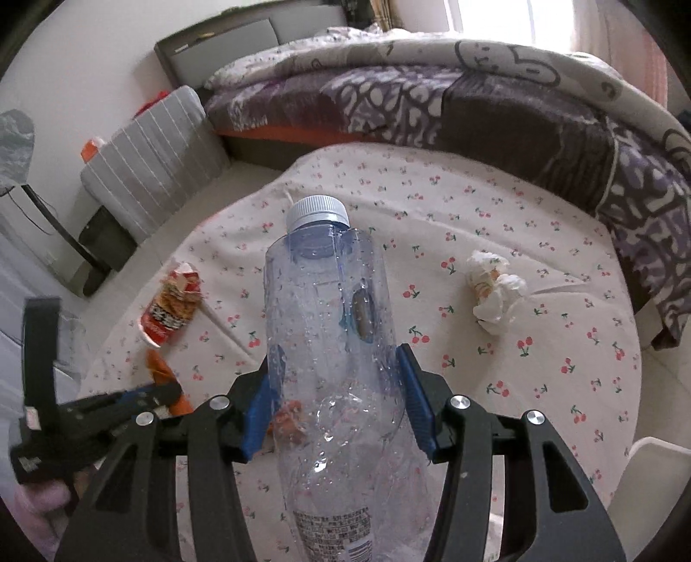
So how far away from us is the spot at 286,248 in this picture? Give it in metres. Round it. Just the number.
0.12
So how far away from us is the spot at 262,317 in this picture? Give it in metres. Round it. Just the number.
0.25
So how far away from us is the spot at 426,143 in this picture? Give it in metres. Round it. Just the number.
0.39
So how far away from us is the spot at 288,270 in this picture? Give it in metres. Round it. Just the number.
0.11
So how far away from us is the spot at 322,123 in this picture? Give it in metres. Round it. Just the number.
0.53
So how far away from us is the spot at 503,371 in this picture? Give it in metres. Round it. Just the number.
0.17
